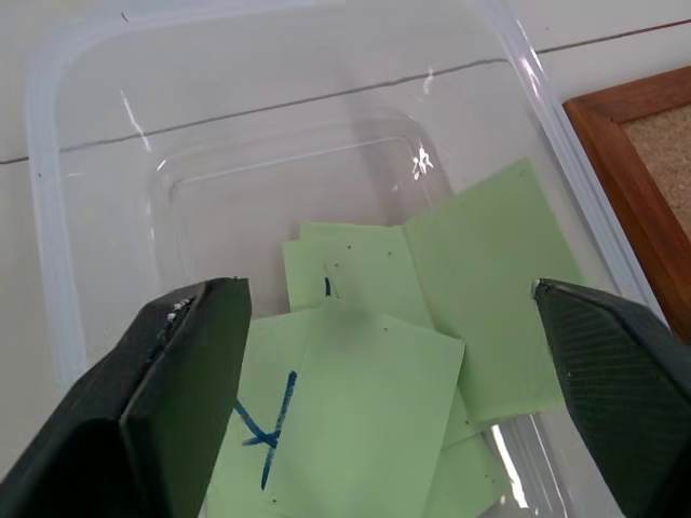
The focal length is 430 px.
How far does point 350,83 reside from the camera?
0.187 metres

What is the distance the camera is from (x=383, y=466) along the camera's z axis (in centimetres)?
14.1

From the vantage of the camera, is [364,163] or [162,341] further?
[364,163]

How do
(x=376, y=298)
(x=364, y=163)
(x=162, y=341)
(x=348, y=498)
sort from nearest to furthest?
(x=162, y=341), (x=348, y=498), (x=376, y=298), (x=364, y=163)

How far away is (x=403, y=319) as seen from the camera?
0.157m

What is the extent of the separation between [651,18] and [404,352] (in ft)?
0.716

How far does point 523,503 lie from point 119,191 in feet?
0.607

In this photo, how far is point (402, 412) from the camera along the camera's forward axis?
0.146m

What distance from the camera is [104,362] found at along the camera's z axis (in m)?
0.062

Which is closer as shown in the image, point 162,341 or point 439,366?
point 162,341

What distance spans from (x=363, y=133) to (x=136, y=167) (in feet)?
0.302

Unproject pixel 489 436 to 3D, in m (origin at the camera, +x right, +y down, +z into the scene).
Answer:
(0.051, 0.062, 0.149)

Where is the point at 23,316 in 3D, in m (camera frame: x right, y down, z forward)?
(-0.111, 0.019, 0.145)

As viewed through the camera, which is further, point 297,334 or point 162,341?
point 297,334

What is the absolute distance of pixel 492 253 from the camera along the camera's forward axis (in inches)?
5.60

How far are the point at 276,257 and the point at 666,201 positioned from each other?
0.167 meters

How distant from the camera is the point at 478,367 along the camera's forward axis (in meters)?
0.146

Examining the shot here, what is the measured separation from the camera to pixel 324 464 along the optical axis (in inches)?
5.47

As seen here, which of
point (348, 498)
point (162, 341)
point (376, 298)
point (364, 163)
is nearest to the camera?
point (162, 341)

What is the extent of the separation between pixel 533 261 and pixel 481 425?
0.199 feet

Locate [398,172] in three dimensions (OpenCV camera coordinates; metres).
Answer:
(0.022, -0.037, 0.178)

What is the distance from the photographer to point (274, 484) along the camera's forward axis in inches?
5.38

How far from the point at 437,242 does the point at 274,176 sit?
0.070 metres
